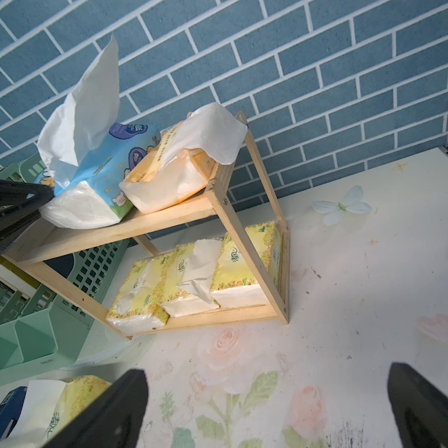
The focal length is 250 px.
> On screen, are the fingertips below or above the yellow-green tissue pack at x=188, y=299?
Below.
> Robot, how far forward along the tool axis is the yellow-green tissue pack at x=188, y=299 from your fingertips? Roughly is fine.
Approx. 24 centimeters.
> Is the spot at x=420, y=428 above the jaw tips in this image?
No.
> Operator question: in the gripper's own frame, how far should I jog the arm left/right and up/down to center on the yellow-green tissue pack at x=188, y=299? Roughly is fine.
Left by 11 centimeters, down by 17 centimeters.
